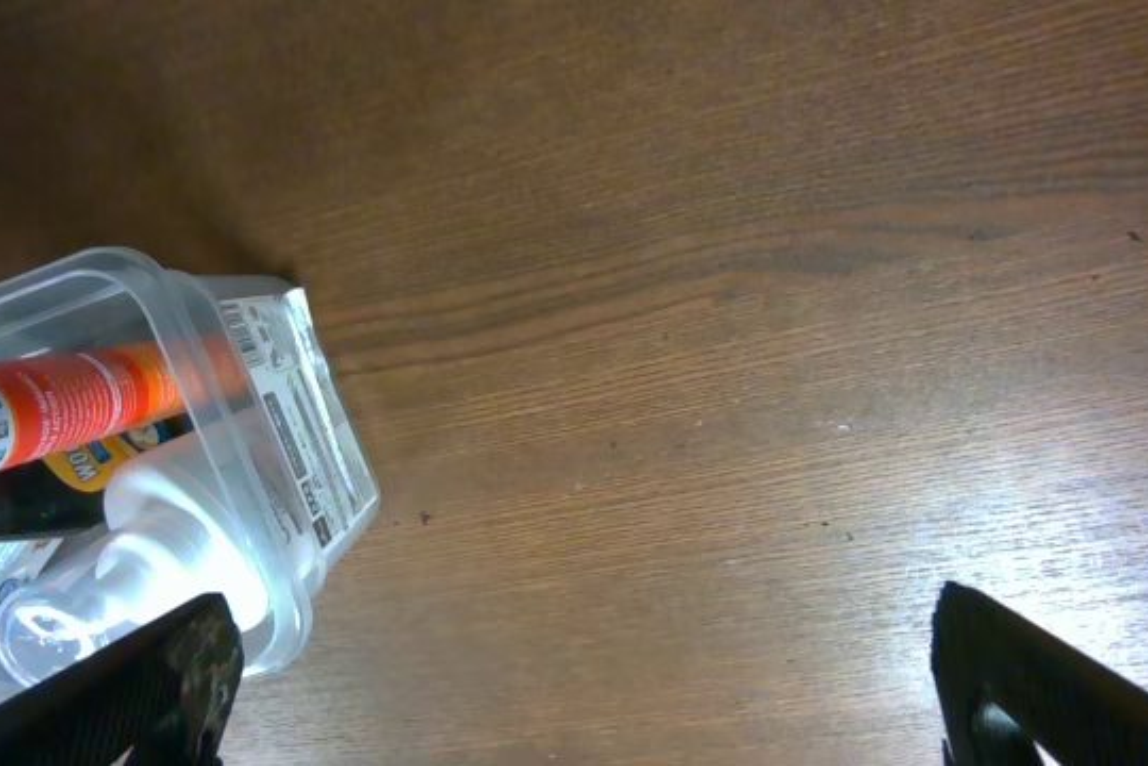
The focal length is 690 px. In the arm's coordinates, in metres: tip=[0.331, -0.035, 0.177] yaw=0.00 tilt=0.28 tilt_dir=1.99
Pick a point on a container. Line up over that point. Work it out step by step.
Container: at (94, 301)
Spot straight below the gripper: (615, 385)
Error right in the picture ≈ -0.145 m
Error up in the picture ≈ 0.039 m
Picture right, in the arm's axes = (cos(yaw), sin(yaw)) = (cos(0.00), sin(0.00)) = (1.000, 0.000)
Picture up, in the arm's axes = (-sin(yaw), cos(yaw)) = (0.000, 1.000)
Move = error right * picture right + error up * picture up = -0.145 * (1.000, 0.000) + 0.039 * (0.000, 1.000) = (-0.145, 0.039) m
Target = tip + move = (0.331, -0.035) + (-0.145, 0.039) = (0.186, 0.004) m
Length of the move = sqrt((-0.145)^2 + 0.039^2) = 0.150 m
Already lined up (within 0.02 m)? 0.150 >= 0.02, so no
